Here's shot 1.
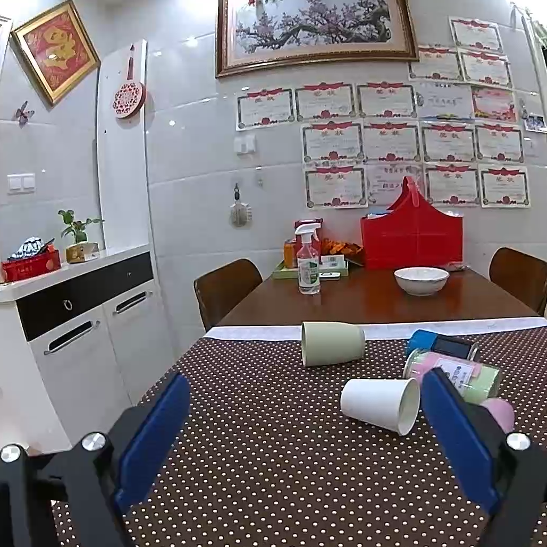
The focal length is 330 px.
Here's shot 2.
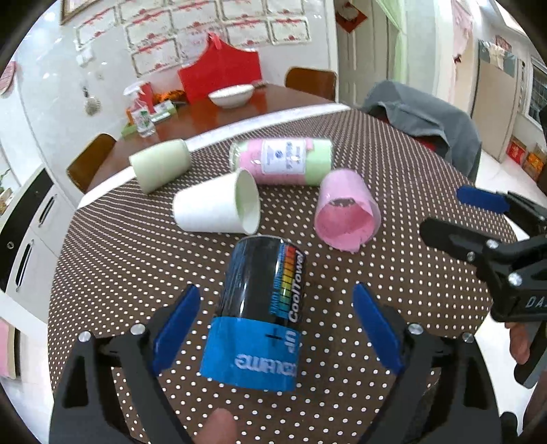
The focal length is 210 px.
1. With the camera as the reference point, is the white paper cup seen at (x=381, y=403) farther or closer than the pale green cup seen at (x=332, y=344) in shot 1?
Closer.
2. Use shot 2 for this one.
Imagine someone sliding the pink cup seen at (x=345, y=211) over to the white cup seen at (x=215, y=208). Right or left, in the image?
Left.
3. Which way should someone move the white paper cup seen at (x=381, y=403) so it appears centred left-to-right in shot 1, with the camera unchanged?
Left.
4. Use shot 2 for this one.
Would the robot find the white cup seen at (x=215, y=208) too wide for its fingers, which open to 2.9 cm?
Yes.
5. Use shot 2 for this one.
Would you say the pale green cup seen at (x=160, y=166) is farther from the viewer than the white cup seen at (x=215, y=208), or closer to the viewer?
Farther.
